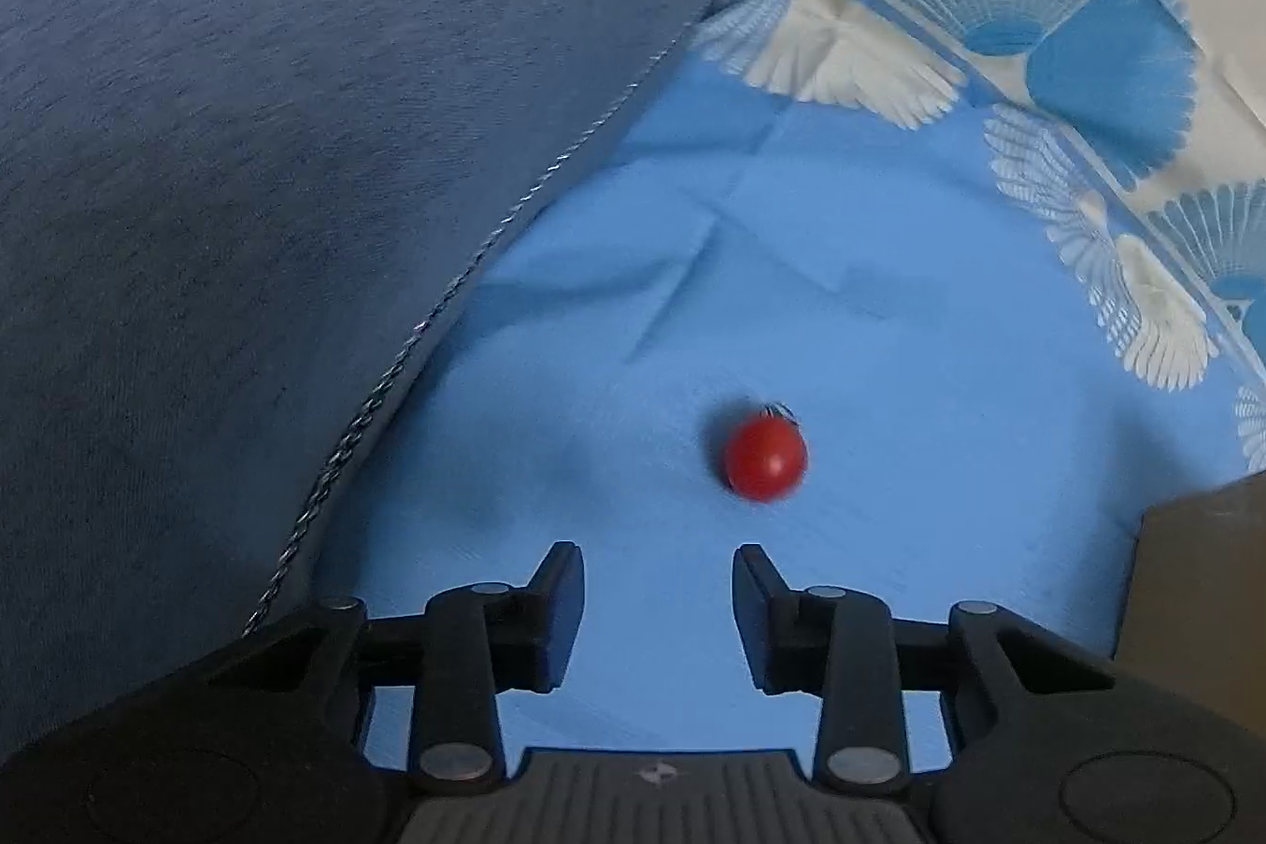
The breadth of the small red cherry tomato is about 31 millimetres.
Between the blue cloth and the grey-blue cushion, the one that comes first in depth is the grey-blue cushion.
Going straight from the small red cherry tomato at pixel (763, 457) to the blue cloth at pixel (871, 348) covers 93 millimetres.
